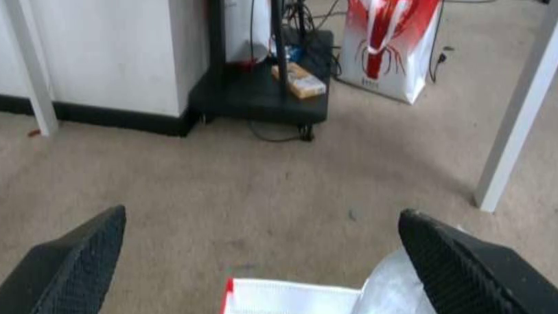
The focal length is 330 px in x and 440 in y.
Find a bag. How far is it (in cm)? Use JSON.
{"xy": [392, 16], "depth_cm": 106.0}
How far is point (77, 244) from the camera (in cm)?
8.9
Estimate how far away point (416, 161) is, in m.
0.908
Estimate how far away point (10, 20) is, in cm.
88.1
